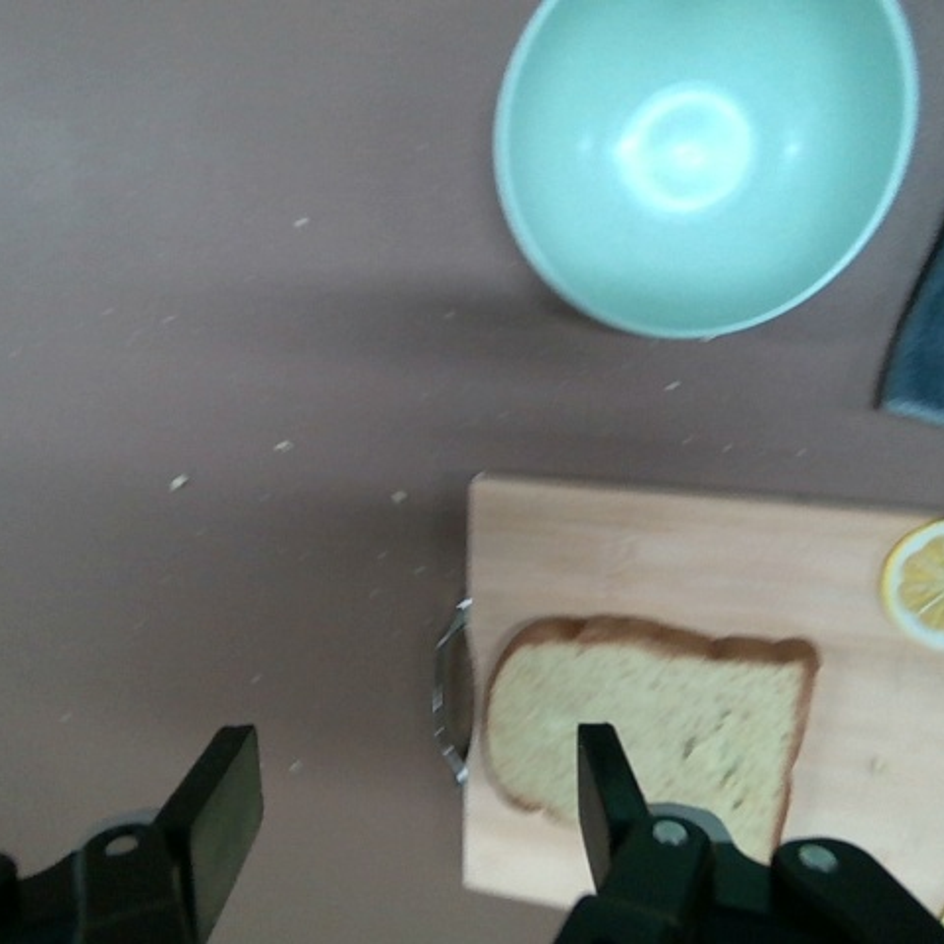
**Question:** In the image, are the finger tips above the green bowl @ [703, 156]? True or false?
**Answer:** false

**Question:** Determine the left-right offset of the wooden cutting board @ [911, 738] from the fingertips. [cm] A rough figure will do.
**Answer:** 21 to the right

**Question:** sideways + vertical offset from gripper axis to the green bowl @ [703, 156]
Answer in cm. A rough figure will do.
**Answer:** 10 to the right and 17 up

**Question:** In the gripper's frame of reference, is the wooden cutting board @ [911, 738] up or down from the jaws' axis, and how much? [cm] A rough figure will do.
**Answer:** 8 down

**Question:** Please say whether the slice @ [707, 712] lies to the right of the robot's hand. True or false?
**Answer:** true

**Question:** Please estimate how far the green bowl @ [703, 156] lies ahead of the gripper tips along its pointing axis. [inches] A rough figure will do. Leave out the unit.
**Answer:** 6

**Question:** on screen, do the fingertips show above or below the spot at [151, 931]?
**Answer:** above

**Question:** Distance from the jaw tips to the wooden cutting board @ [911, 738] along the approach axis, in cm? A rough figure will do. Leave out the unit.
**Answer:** 16

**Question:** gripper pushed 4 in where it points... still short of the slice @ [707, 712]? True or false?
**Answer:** true

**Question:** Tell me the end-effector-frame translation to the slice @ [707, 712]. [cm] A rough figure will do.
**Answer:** 12 to the right, 7 down and 17 forward

